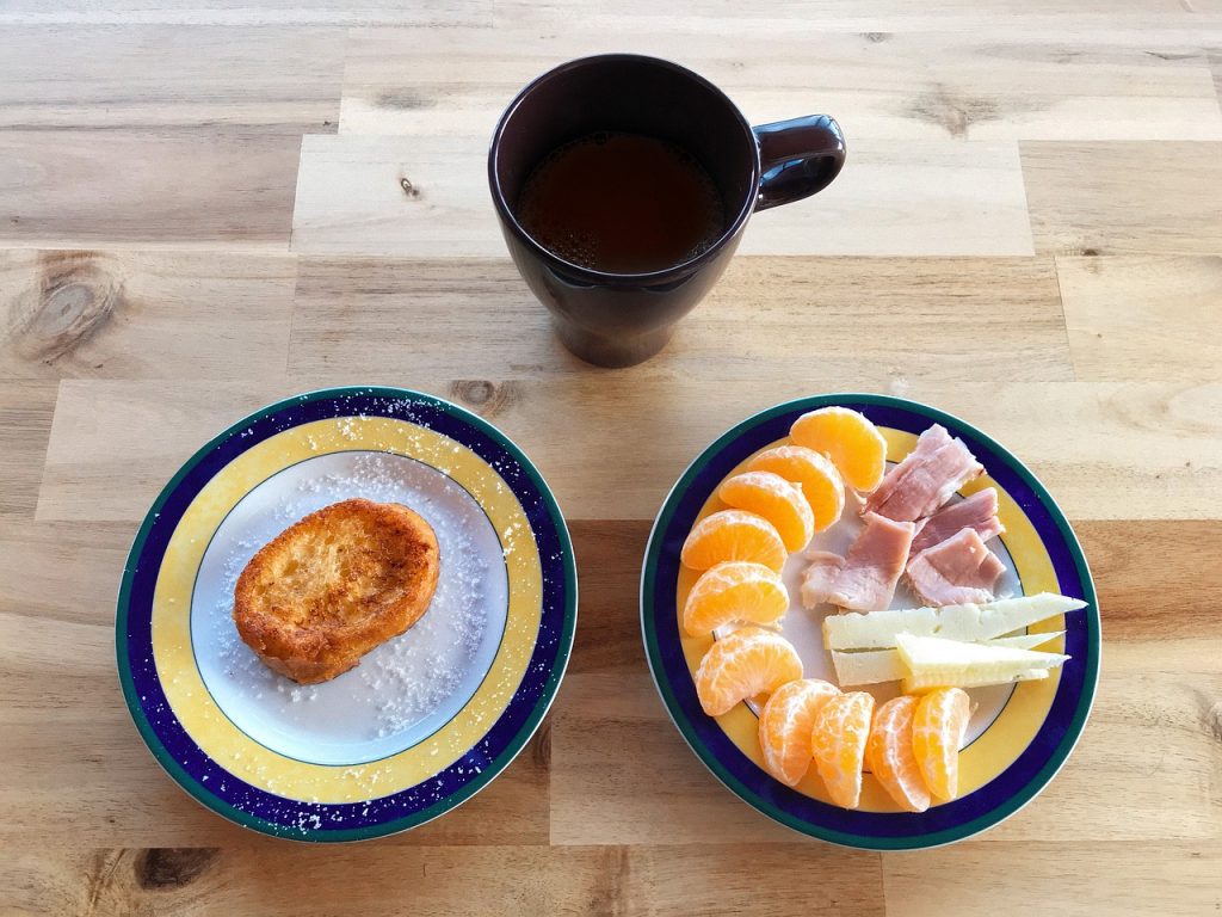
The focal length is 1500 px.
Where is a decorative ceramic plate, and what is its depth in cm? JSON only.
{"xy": [394, 689], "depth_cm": 59.1}
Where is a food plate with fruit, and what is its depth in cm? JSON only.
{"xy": [871, 622], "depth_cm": 59.2}
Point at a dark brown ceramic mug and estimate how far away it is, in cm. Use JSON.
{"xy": [668, 117], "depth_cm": 60.0}
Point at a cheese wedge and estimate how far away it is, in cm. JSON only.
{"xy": [940, 621], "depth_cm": 59.3}
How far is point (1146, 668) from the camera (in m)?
0.626
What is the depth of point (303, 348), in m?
0.665
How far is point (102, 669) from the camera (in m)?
0.615
